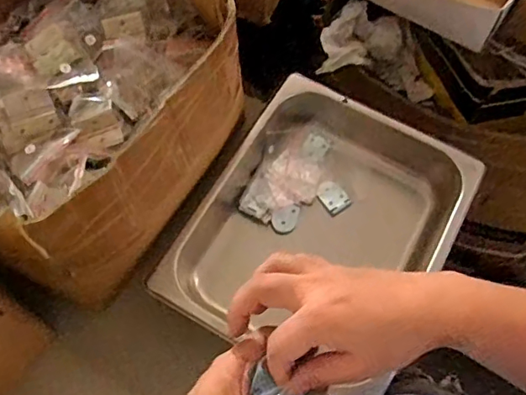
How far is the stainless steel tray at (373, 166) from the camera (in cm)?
62.8
